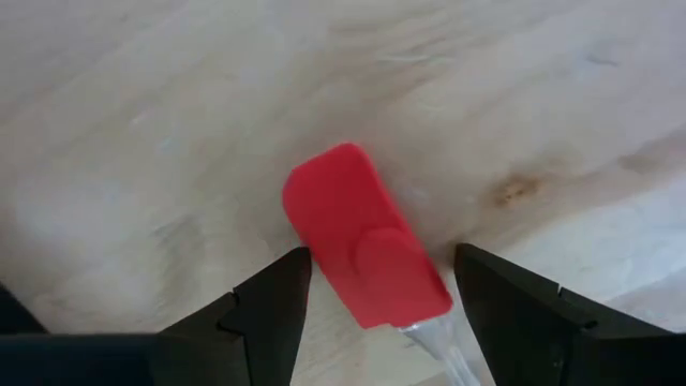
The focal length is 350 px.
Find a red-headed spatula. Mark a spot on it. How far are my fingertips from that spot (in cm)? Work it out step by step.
Where the fingertips would meet: pixel (378, 257), depth: about 11.0 cm
Red-headed spatula: pixel (364, 252), depth: about 10.4 cm
Forward = object depth - fingertip depth = 10.4 - 11.0 = -0.6 cm
Right of the fingertips: about -0.4 cm
Down from the fingertips: about -0.2 cm
Total distance = sqrt(forward^2 + right^2 + down^2) = sqrt((-0.6)^2 + (-0.4)^2 + (-0.2)^2) = 0.7 cm
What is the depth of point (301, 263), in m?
0.096
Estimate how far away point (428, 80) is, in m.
0.098
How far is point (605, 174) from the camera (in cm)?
10.3
